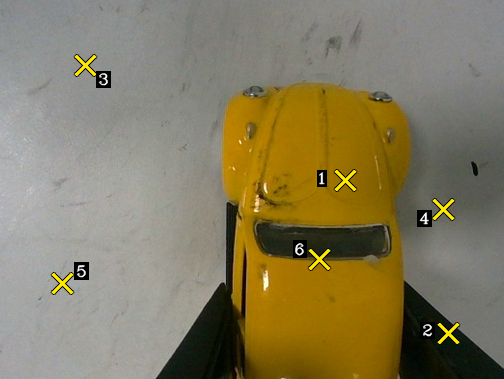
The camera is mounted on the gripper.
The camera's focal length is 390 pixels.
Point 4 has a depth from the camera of 11.9 centimetres.
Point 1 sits 8.4 centimetres from the camera.
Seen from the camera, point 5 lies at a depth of 11.4 centimetres.
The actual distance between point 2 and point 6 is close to 2.9 centimetres.
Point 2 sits 7.4 centimetres from the camera.
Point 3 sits 10.8 centimetres from the camera.
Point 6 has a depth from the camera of 7.8 centimetres.
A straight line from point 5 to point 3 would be 6.4 centimetres long.
